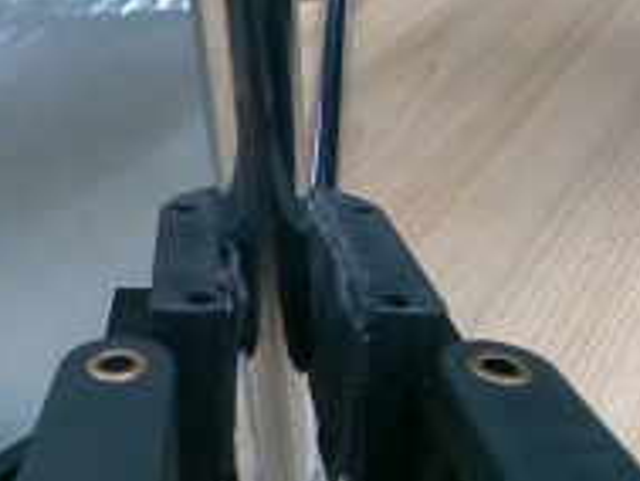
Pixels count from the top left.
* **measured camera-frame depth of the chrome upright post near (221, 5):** 7 cm
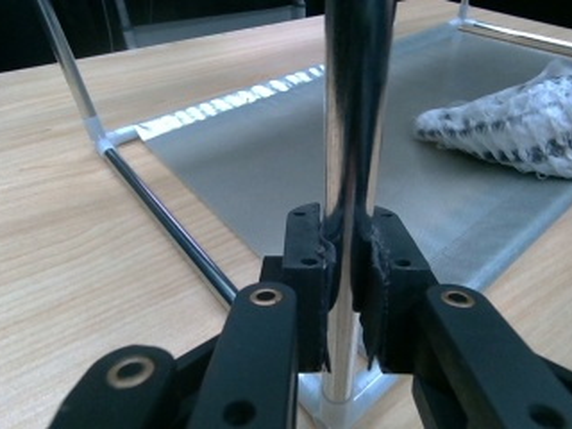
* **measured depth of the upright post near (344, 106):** 7 cm
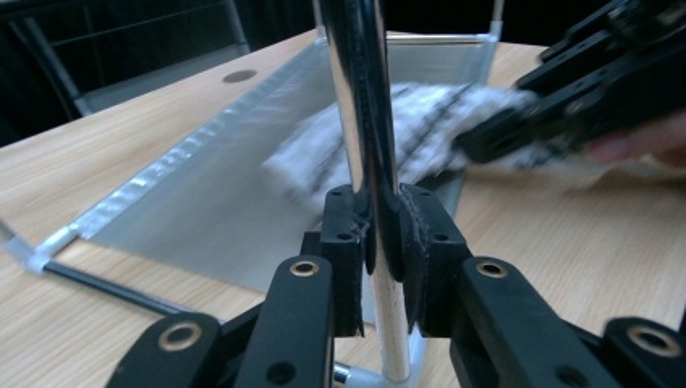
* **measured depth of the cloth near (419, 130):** 21 cm
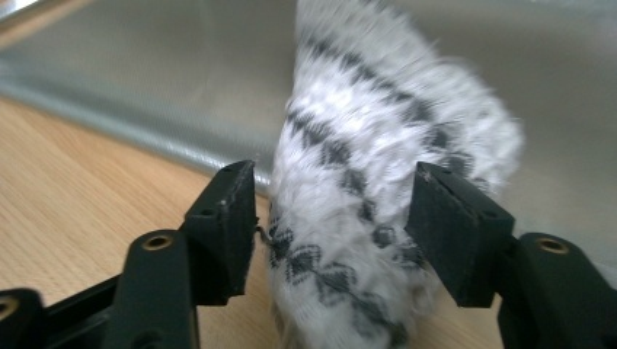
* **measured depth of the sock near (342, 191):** 9 cm
